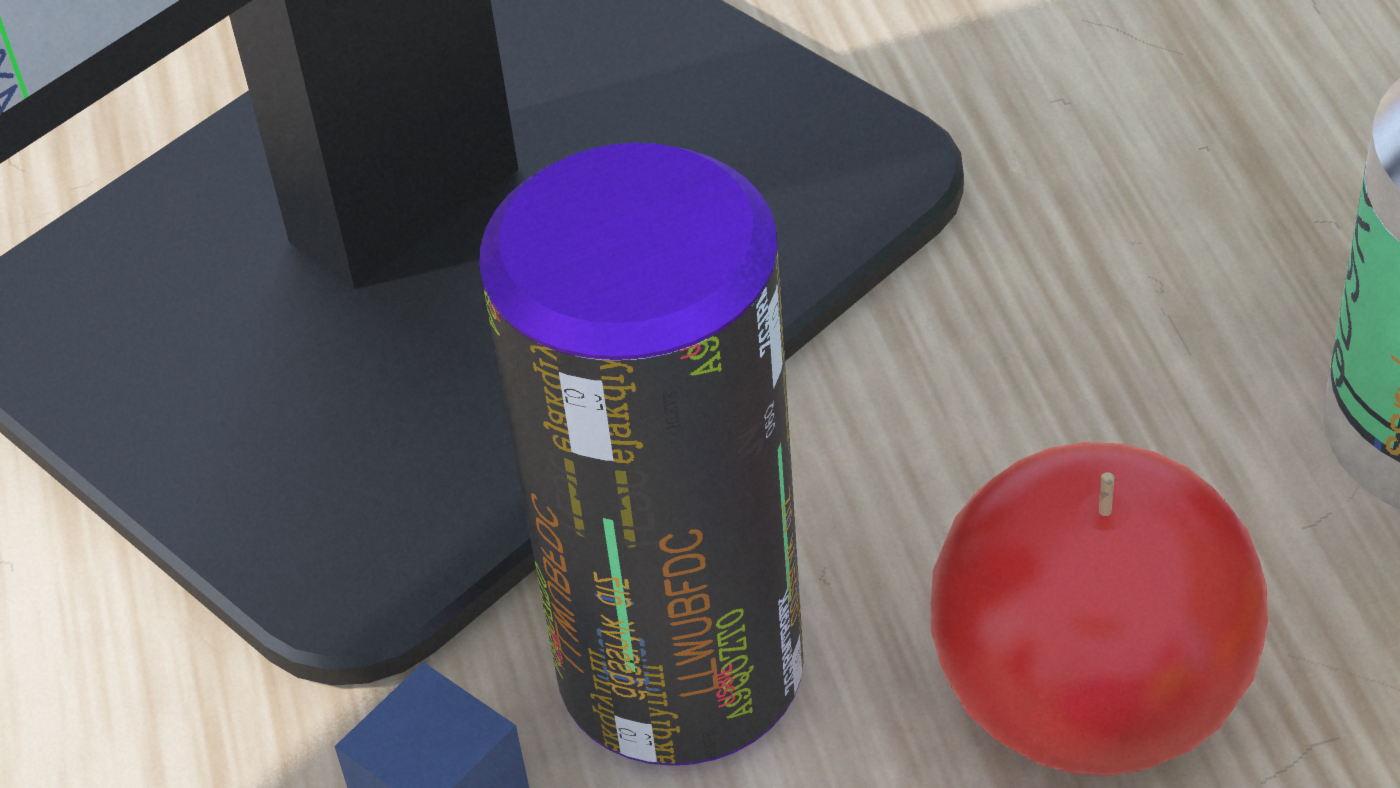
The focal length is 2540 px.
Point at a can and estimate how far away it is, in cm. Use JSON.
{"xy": [652, 443], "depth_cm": 45.1}
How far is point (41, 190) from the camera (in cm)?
66.4
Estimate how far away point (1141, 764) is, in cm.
50.0
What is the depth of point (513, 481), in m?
0.574
